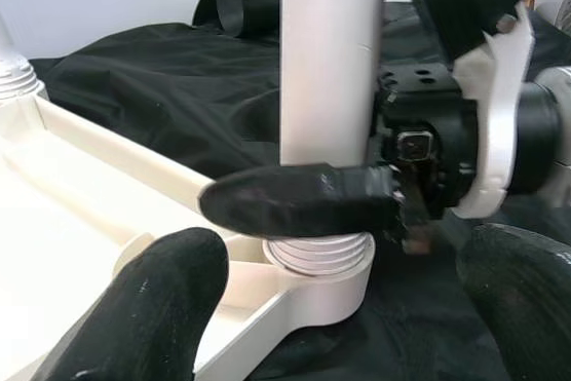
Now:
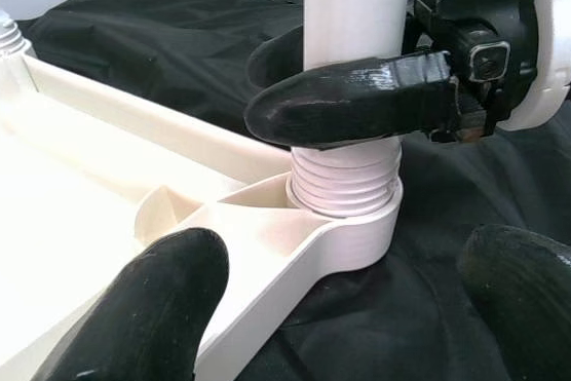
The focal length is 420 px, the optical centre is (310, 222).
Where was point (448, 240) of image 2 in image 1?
[425, 300]
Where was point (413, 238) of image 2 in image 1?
[391, 296]
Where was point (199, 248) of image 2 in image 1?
on the gripper
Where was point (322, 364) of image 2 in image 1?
out of view
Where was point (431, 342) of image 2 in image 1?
out of view
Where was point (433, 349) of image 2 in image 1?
out of view
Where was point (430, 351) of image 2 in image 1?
out of view
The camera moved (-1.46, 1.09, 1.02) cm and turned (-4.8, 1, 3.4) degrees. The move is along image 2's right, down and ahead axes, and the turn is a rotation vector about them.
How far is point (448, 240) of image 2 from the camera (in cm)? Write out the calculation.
Match in image 1: (425, 300)
Lens distortion: small
Corrected for the turn = (425, 300) rotated by (4.8, -1, -3.4) degrees = (419, 257)
Disparity in x = 419 - 448 = -29 px
Pixels from centre = 419 - 310 = 109 px
Depth = (focal length · move right - pixels from centre · move ahead) / disparity = (420 · (-1.46) - 109 · 1.02) / (-29) = (-613.2 - 111.18) / (-29) = -724.38 / (-29) = 25.0 cm
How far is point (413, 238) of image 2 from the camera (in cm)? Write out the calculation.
Match in image 1: (391, 296)
Lens distortion: small
Corrected for the turn = (391, 296) rotated by (4.8, -1, -3.4) degrees = (386, 255)
Disparity in x = 386 - 413 = -27 px
Pixels from centre = 386 - 310 = 76 px
Depth = (focal length · move right - pixels from centre · move ahead) / disparity = (420 · (-1.46) - 76 · 1.02) / (-27) = (-613.2 - 77.52) / (-27) = -690.72 / (-27) = 25.6 cm
